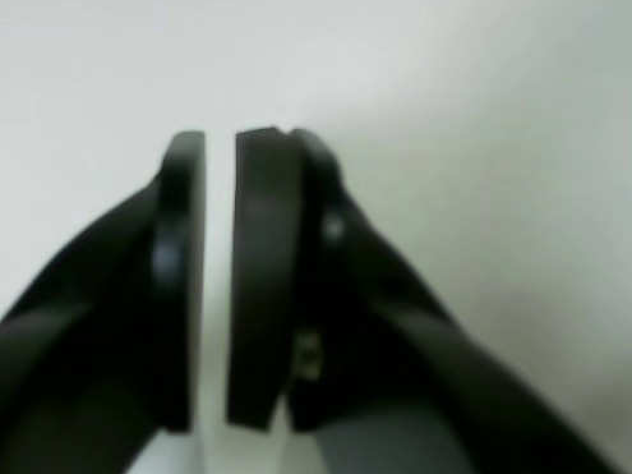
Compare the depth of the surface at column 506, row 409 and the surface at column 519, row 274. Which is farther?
the surface at column 519, row 274
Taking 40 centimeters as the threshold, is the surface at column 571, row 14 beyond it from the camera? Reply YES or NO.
NO
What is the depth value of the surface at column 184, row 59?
roughly 17.6 centimeters
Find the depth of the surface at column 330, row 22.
roughly 18.0 centimeters
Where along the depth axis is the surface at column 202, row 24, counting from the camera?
roughly 17.8 centimeters
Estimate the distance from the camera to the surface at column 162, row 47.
roughly 17.6 centimeters
